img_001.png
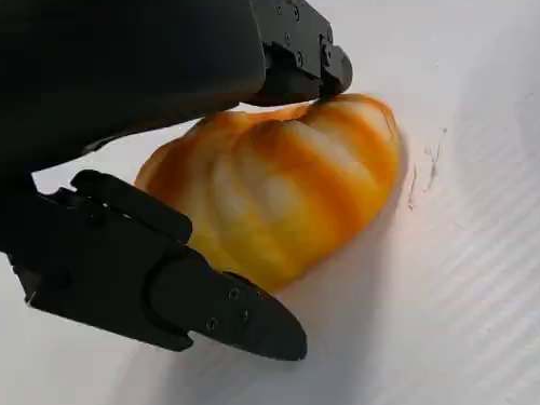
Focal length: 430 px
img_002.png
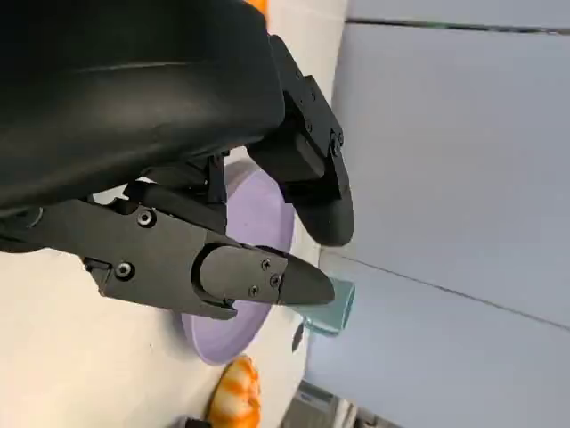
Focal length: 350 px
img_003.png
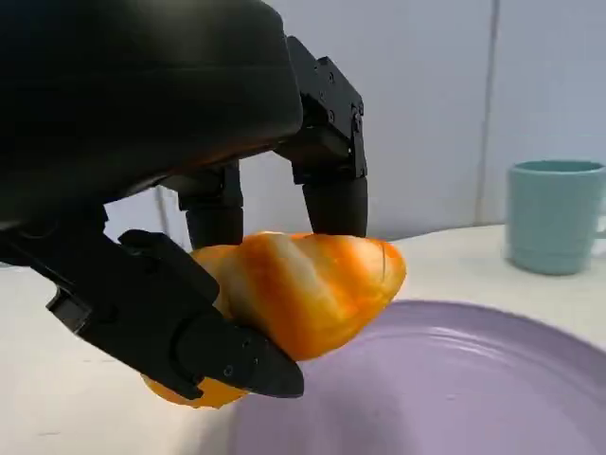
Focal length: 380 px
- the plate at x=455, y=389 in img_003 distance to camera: 20.8 cm
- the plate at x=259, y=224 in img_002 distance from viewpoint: 38.8 cm
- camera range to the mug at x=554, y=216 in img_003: 32.2 cm
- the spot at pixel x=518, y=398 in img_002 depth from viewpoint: 60.4 cm
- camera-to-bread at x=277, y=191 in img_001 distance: 12.1 cm
